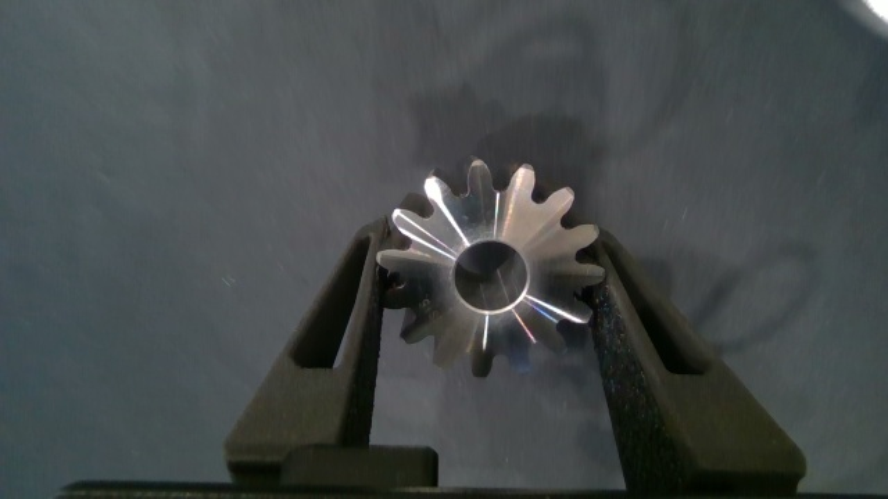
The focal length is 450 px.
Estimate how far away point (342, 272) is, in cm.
9.4
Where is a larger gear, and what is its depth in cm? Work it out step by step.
Position in the image: (479, 243)
Edges: (408, 292), (597, 229)
Size in the image = sqrt((597 - 408)^2 + (292 - 229)^2) = 199 px
True size ≈ 5.0 cm
Depth = focal length * true size / size in the image = 450 * 5.0 / 199 = 11.3 cm
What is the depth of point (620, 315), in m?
0.090
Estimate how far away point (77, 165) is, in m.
0.162
